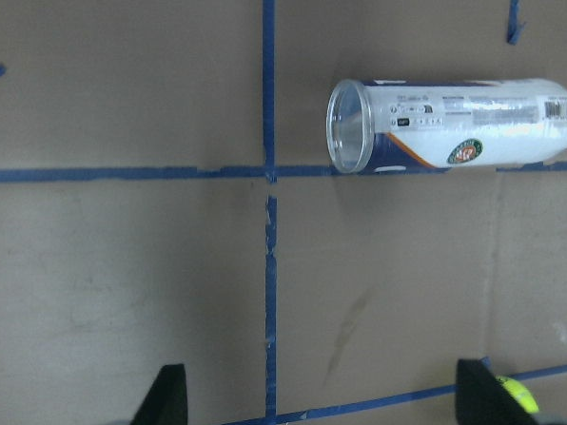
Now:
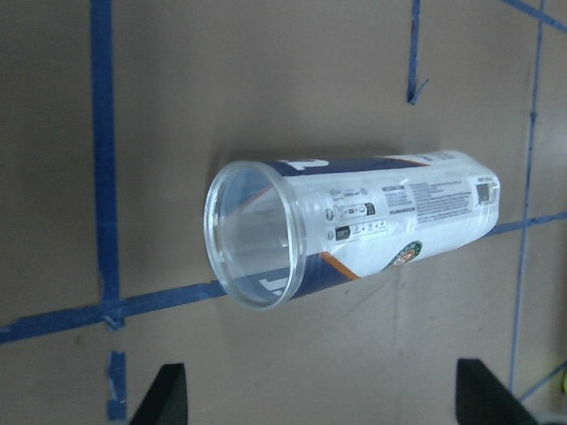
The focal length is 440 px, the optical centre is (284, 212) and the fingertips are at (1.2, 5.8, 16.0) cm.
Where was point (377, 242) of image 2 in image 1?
[435, 132]
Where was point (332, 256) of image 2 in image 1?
[395, 136]
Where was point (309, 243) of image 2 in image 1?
[376, 126]
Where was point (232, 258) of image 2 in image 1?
[342, 145]
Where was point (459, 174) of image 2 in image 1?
[528, 93]
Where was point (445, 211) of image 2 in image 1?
[504, 118]
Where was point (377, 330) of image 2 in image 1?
[470, 229]
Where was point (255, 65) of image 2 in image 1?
[367, 17]
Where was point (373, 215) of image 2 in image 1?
[430, 113]
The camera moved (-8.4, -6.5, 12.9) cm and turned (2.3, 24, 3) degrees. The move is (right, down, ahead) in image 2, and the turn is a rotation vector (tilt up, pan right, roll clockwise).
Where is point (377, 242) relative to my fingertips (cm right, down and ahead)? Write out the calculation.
Match in image 1: (435, 132)
Lens distortion: small
With the camera's turn undone = (435, 132) rotated by (-2.3, -24, -3) degrees = (241, 151)
Shift in x = 241 - 377 = -136 px
Pixels from centre = 241 - 284 = -43 px
Depth = (focal length · move right - pixels from centre · move ahead) / shift = (440 · (-8.4) - (-43) · 12.9) / (-136) = (-3696 - (-554.7)) / (-136) = -3141.3 / (-136) = 23.1 cm
Right of the camera = (x - centre x) · depth / focal length = (377 - 284) · 23.1 / 440 = 4.9 cm
Down from the camera = (y - centre y) · depth / focal length = (242 - 212) · 23.1 / 440 = 1.6 cm
From the fingertips = (right, down, depth) - fingertips = (4.9, 1.6, 23.1) - (1.2, 5.8, 16.0) = (3.7, -4.2, 7.1) cm
Is that point where the fingertips would close? no
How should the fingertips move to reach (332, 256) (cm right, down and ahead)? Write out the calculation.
Match in image 1: (395, 136)
Lens distortion: small
With the camera's turn undone = (395, 136) rotated by (-2.3, -24, -3) degrees = (204, 155)
Shift in x = 204 - 332 = -128 px
Pixels from centre = 204 - 284 = -80 px
Depth = (focal length · move right - pixels from centre · move ahead) / shift = (440 · (-8.4) - (-80) · 12.9) / (-128) = (-3696 - (-1032)) / (-128) = -2664 / (-128) = 20.8 cm
Right of the camera = (x - centre x) · depth / focal length = (332 - 284) · 20.8 / 440 = 2.3 cm
Down from the camera = (y - centre y) · depth / focal length = (256 - 212) · 20.8 / 440 = 2.1 cm
From the fingertips = (right, down, depth) - fingertips = (2.3, 2.1, 20.8) - (1.2, 5.8, 16.0) = (1.1, -3.7, 4.8) cm
Is that point where the fingertips would close? no
